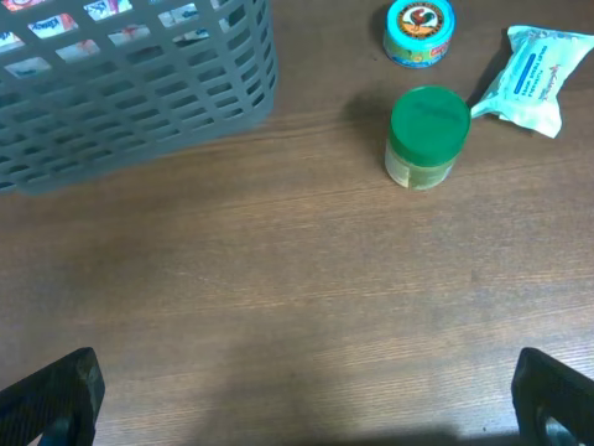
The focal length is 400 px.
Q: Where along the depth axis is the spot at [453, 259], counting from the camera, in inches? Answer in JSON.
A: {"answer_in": 15.0}
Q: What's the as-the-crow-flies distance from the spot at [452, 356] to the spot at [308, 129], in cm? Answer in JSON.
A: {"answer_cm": 27.0}
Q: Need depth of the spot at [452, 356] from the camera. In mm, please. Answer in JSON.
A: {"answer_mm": 356}
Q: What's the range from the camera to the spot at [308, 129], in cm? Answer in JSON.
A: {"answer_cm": 44.2}
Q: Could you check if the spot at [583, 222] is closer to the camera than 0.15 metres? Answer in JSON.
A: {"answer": false}
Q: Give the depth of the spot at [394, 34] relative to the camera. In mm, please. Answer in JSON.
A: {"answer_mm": 424}
